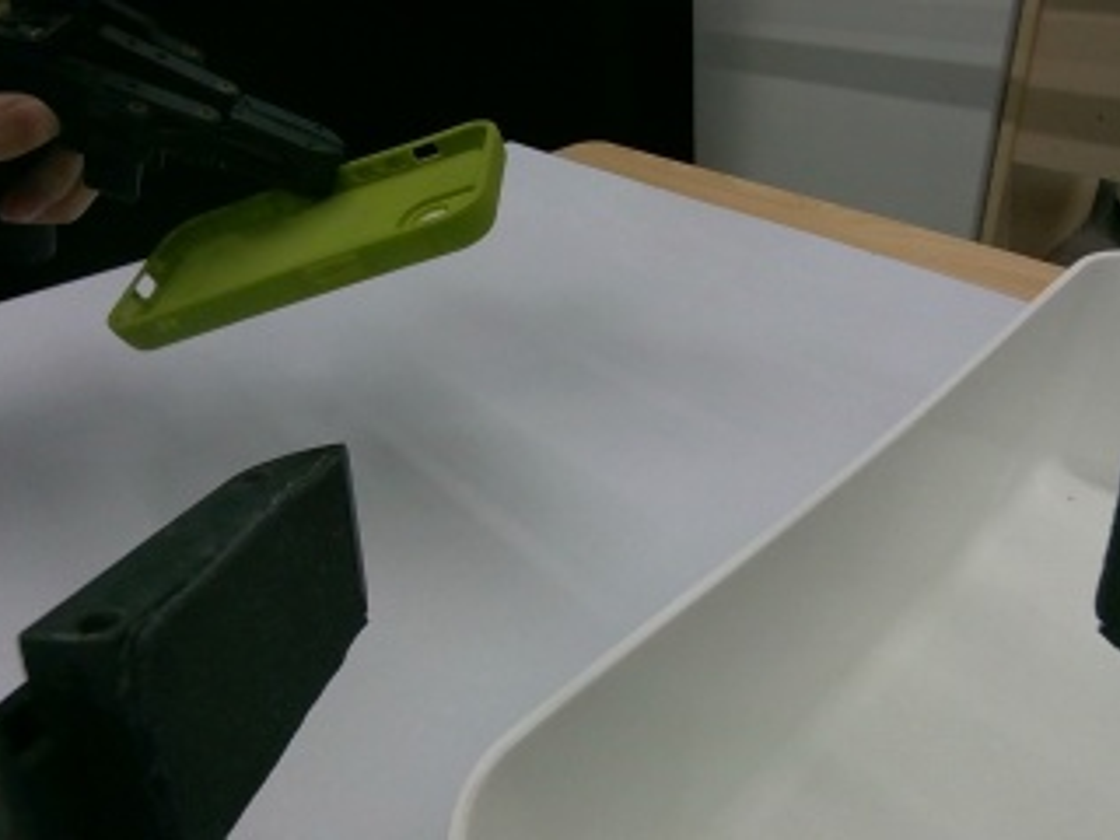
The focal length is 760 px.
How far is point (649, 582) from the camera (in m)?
0.278
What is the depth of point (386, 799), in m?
0.218
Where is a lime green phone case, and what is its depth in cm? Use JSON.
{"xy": [271, 250], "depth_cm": 28.3}
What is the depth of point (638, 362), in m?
0.400
